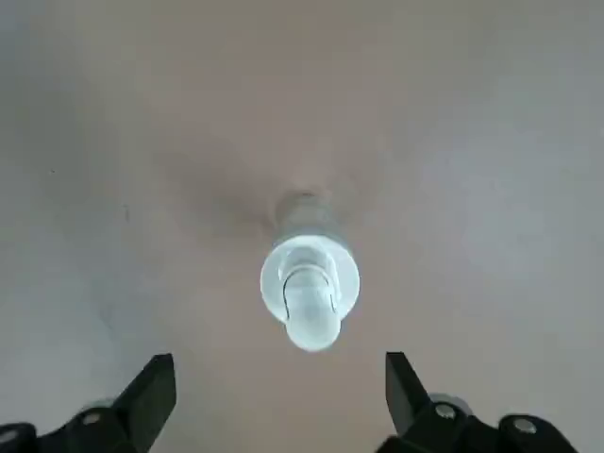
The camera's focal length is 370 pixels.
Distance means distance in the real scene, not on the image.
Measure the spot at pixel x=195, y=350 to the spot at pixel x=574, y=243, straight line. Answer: Approximately 19.2in.
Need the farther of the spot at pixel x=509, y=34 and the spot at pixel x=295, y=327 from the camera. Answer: The spot at pixel x=509, y=34.
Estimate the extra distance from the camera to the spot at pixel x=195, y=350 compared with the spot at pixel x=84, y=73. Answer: Approximately 2.6in.
